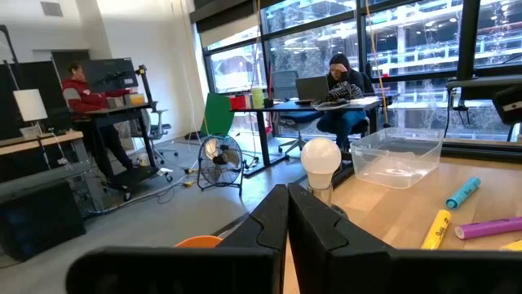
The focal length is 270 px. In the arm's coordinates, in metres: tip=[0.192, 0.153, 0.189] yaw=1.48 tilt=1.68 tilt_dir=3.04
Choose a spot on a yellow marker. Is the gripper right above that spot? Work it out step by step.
Yellow marker: at (441, 223)
Where the gripper would land: below the image
Gap right in the image ≈ 0.235 m
Gap up in the image ≈ 0.252 m
Image right, in the arm's axes = (cos(yaw), sin(yaw)) = (cos(1.48), sin(1.48)) = (0.091, 0.996)
Image up, in the arm's axes = (-sin(yaw), cos(yaw)) = (-0.996, 0.091)
Move = gap right * image right + gap up * image up = 0.235 * (0.091, 0.996) + 0.252 * (-0.996, 0.091) = (-0.230, 0.257) m
Target = tip + move = (0.192, 0.153) + (-0.230, 0.257) = (-0.038, 0.410) m
Distance to move = sqrt((-0.230)^2 + 0.257^2) = 0.345 m
Lined up (within 0.02 m)? 0.345 >= 0.02, so no
